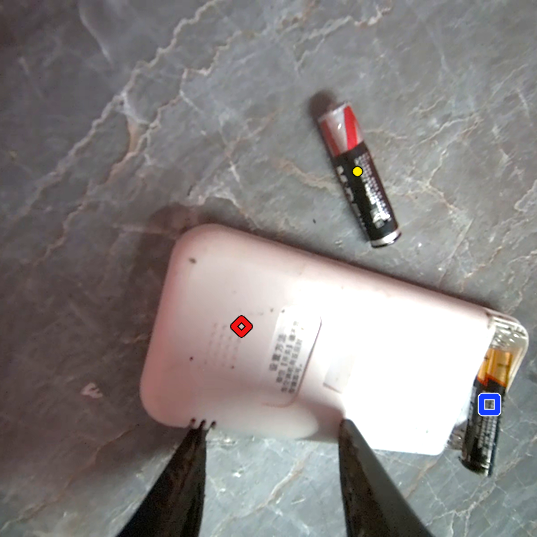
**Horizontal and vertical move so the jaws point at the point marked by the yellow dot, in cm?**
Right by 2.7 cm, up by 7.1 cm.

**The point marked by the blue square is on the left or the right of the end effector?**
Right.

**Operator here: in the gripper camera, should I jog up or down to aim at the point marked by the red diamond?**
Up.

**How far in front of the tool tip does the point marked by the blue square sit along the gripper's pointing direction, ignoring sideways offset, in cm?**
1.4 cm.

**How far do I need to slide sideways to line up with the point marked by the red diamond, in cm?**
Left by 0.7 cm.

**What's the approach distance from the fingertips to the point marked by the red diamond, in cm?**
0.6 cm.

